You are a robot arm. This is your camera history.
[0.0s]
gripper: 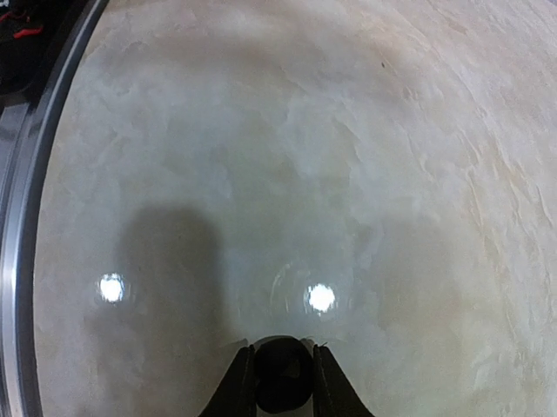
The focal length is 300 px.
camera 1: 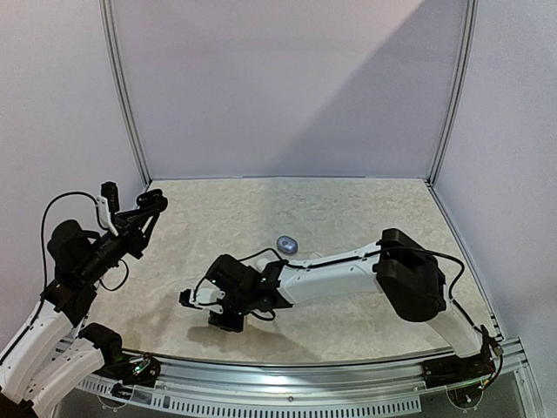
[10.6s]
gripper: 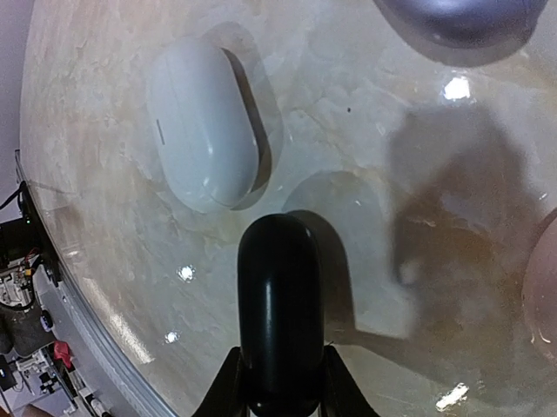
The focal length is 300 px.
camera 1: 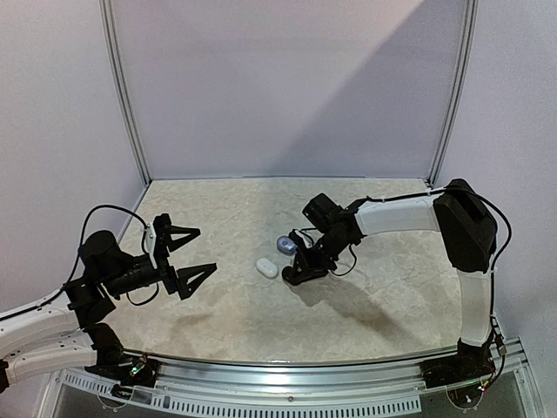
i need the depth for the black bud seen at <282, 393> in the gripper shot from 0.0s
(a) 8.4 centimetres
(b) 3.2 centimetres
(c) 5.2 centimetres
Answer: a
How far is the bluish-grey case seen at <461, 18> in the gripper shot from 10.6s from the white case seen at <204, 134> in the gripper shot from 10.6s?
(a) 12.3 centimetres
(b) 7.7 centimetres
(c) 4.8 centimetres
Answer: b
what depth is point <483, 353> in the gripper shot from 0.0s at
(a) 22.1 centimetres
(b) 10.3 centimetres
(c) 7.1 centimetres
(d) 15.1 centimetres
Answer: b
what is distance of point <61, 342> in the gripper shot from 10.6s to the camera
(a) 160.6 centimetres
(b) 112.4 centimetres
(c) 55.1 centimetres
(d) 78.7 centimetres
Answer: c
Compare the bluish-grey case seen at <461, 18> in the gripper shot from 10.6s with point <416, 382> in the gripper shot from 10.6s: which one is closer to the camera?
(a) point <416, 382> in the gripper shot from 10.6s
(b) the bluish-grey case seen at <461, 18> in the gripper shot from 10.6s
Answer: b
